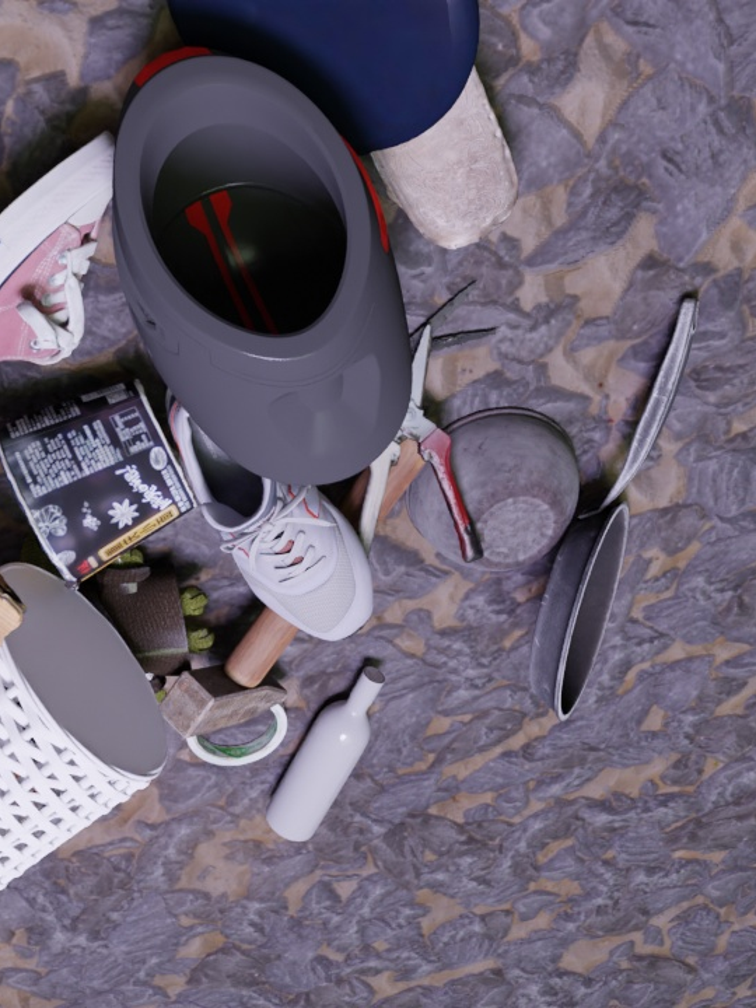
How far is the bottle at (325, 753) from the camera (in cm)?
118.6
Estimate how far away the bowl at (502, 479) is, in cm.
103.4
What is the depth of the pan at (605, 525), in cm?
103.3
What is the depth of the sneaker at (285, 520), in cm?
91.3
